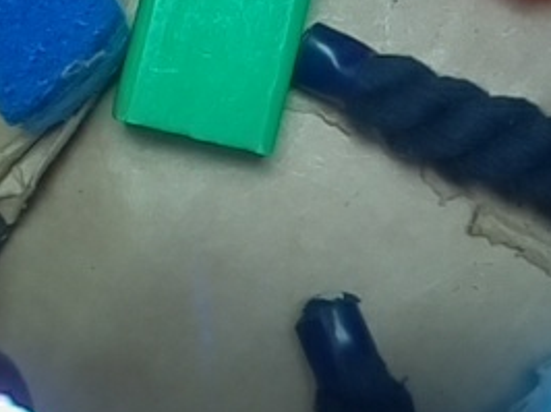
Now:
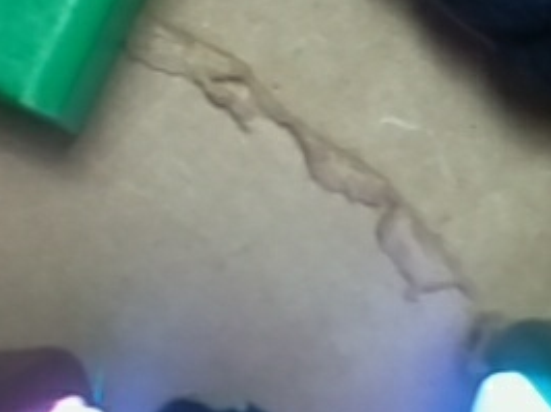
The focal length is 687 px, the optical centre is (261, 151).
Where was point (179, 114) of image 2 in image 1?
[312, 133]
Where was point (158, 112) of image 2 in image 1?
[301, 134]
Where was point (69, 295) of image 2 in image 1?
[277, 230]
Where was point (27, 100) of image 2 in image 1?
[259, 151]
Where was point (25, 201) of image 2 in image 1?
[246, 189]
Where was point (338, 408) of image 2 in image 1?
[414, 262]
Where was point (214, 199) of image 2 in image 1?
[337, 172]
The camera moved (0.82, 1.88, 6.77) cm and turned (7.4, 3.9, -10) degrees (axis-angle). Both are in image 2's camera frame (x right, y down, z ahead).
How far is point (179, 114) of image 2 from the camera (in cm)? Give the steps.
Match in image 1: (312, 133)
Lens distortion: small
Corrected for the turn = (312, 133) rotated by (-7.4, -3.9, 10) degrees = (260, 227)
Disparity in y = 227 - 114 = 113 px
Pixels from centre = 227 - 151 = 76 px
Depth = (focal length * move down - pixels from centre * move ahead) / disparity = (687 * 1.88 - 76 * 6.77) / 113 = (1291.56 - 514.52) / 113 = 777.04 / 113 = 6.9 cm
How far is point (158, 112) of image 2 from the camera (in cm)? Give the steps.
Match in image 1: (301, 134)
Lens distortion: small
Corrected for the turn = (301, 134) rotated by (-7.4, -3.9, 10) degrees = (249, 226)
Disparity in y = 226 - 112 = 114 px
Pixels from centre = 226 - 151 = 75 px
Depth = (focal length * move down - pixels from centre * move ahead) / disparity = (687 * 1.88 - 75 * 6.77) / 114 = (1291.56 - 507.75) / 114 = 783.81 / 114 = 6.9 cm
